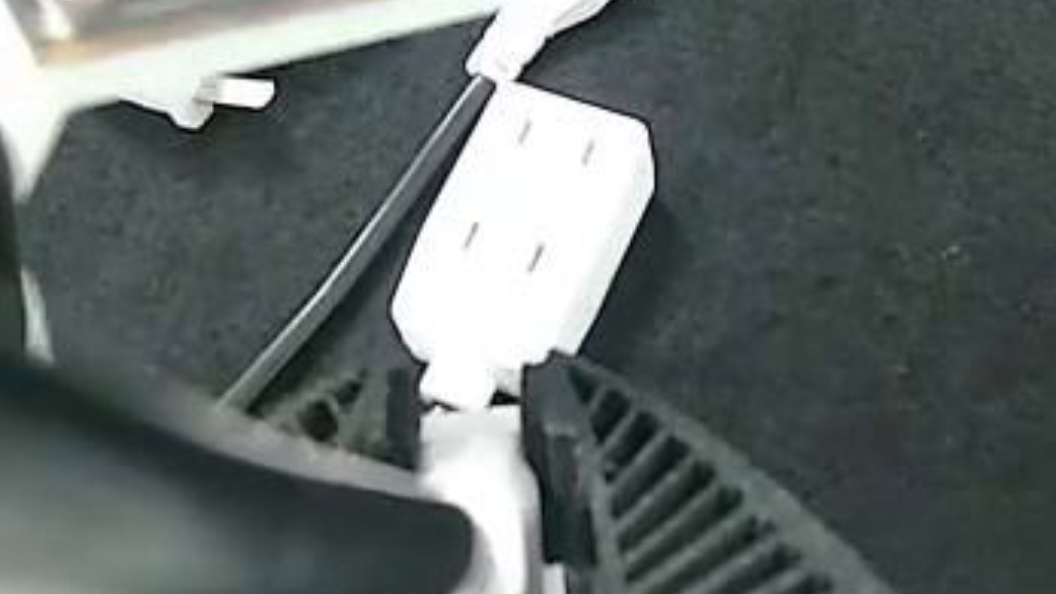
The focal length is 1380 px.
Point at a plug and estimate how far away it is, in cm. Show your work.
Pixel: (543, 199)
Edges: (433, 209), (604, 295)
Apparent size = √((604 − 433)² + (295 − 209)²) = 191 px
Physical size ≈ 3.2 cm
Distance = focal length × physical size ÷ apparent size = 1380 × 3.2 ÷ 191 = 23.1 cm
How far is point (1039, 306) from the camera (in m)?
0.234
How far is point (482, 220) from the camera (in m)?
0.228
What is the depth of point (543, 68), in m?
0.267
